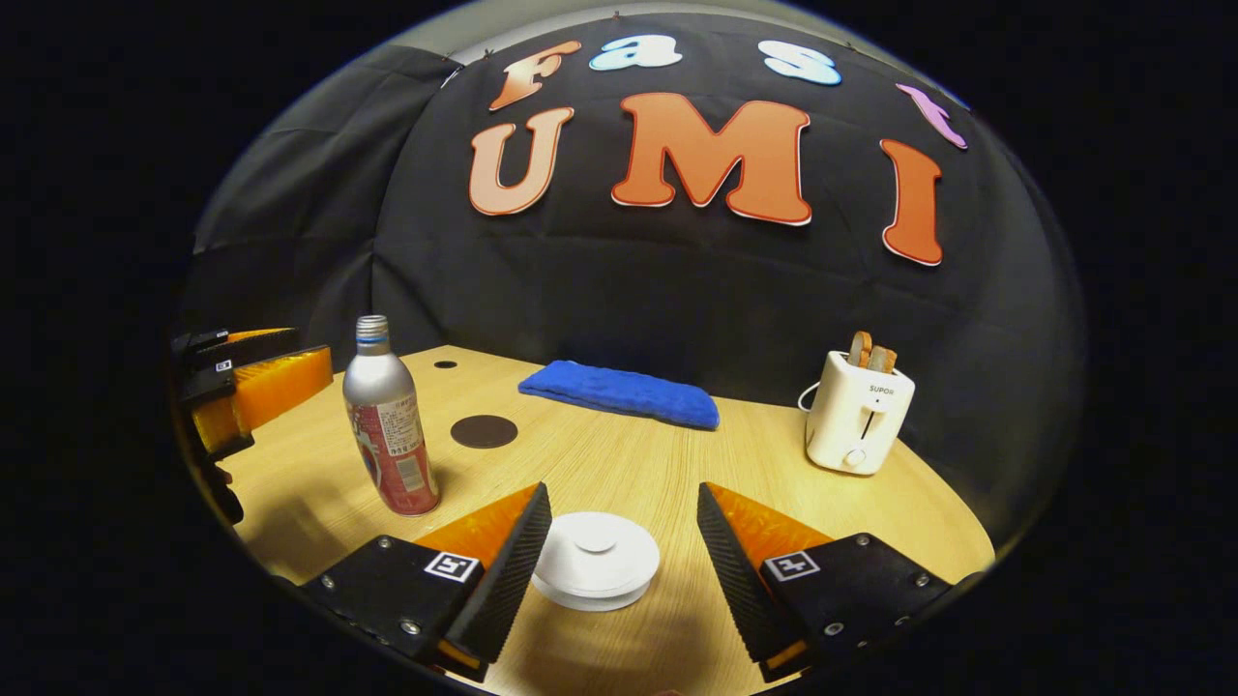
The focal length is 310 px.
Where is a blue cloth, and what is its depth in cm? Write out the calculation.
Position in the image: (595, 388)
Opposite edges: (531, 375), (717, 410)
Size in pixels = √((717 − 531)² + (410 − 375)²) = 189 px
Real size ≈ 37.8 cm
Distance from the camera = focal length × real size ÷ size in pixels = 310 × 37.8 ÷ 189 = 62.0 cm
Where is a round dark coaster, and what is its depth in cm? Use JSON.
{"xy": [479, 431], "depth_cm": 42.1}
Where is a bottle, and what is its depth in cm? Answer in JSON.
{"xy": [380, 390], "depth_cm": 18.1}
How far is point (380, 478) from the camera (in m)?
0.192
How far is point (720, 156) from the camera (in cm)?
44.5
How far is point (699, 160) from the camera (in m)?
0.464
